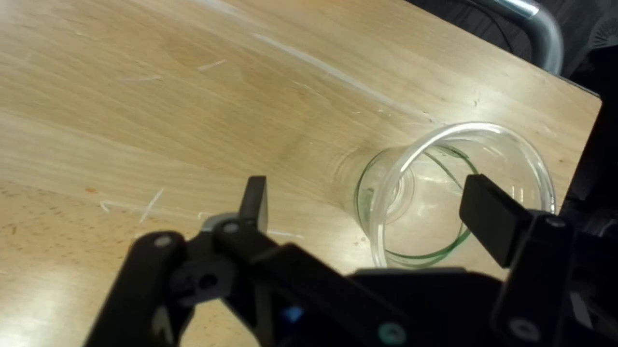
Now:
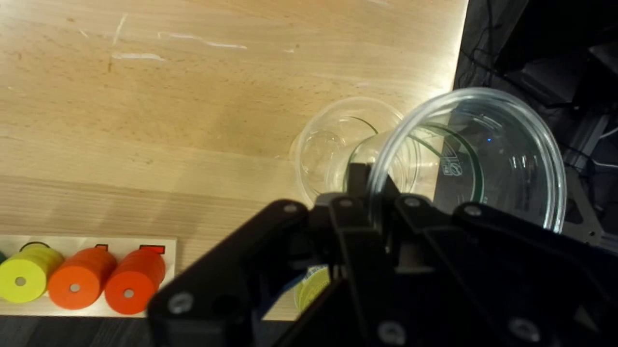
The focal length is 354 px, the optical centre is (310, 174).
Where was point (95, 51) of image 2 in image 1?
[100, 199]
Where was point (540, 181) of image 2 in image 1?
moved
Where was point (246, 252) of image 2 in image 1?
on the gripper
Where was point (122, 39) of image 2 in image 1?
[139, 188]
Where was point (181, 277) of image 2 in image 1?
on the gripper
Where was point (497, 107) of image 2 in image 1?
moved
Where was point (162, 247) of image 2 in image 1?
out of view
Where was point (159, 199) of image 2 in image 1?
out of view
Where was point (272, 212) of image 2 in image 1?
on the gripper
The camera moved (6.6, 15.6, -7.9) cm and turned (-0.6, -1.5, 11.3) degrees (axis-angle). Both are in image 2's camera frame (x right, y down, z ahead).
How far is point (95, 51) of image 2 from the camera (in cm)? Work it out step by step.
In image 1: (100, 199)
Lens distortion: small
Without the rotation = (100, 199) rotated by (0.6, 1.5, -11.3) degrees = (121, 234)
Shift in y = 234 - 51 = 183 px
Pixels from centre = 234 - 174 = 60 px
Depth = (focal length × move down - pixels from centre × move ahead) / shift = (354 × 15.6 - 60 × (-7.9)) / 183 = (5522.4 - (-474)) / 183 = 5996.4 / 183 = 32.8 cm
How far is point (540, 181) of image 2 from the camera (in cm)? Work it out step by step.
In image 1: it moved, so can't triangulate
Depth ≈ 18.4 cm
